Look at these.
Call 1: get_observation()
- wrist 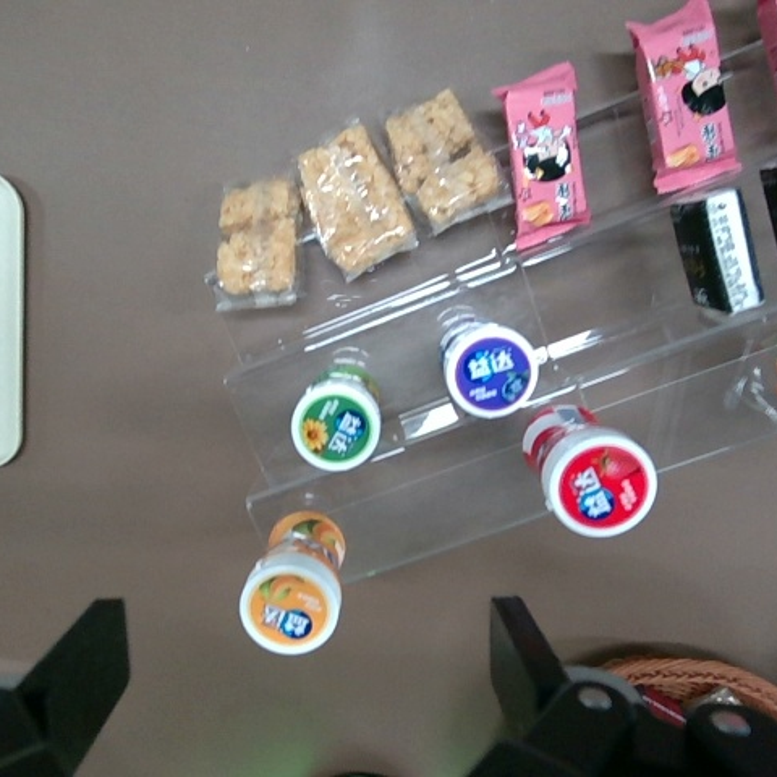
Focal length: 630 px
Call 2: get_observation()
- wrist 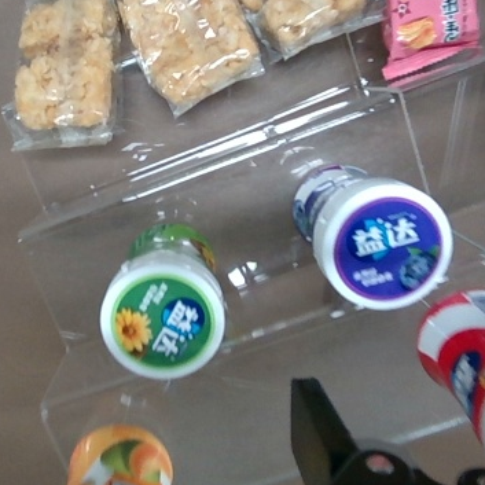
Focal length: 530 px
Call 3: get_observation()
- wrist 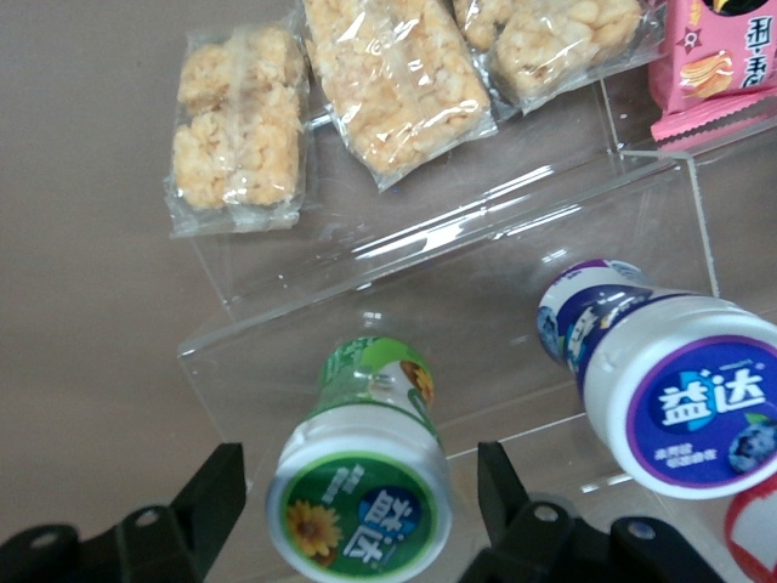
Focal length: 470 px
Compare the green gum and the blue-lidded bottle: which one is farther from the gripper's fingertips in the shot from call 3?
The blue-lidded bottle
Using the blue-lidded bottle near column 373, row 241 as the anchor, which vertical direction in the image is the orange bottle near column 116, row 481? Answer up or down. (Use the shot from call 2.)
Down
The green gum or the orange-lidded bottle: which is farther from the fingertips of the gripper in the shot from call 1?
The green gum
